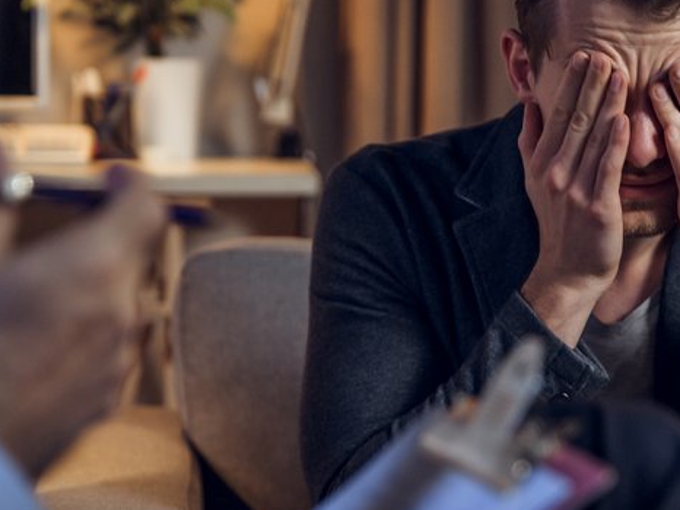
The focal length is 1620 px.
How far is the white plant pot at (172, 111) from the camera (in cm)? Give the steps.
Edges: (166, 56), (166, 166)
Real size ~ 20.4 cm
Apparent size = 166 - 56 = 110 px
Distance = focal length * real size / apparent size = 1620 * 20.4 / 110 = 300.4 cm
